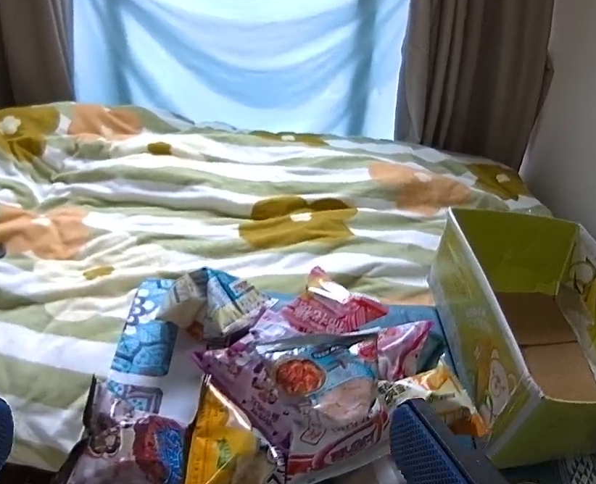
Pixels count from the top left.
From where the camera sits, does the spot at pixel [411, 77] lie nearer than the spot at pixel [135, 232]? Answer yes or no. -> no
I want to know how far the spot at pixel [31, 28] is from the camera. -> 109.8 cm from the camera.
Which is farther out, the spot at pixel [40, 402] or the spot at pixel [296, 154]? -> I'd go with the spot at pixel [296, 154].
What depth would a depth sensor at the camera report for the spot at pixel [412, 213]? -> It's about 113.1 cm away.
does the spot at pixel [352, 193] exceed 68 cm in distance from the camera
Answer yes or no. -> yes
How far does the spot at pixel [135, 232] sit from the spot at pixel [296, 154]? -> They're about 53.1 cm apart.
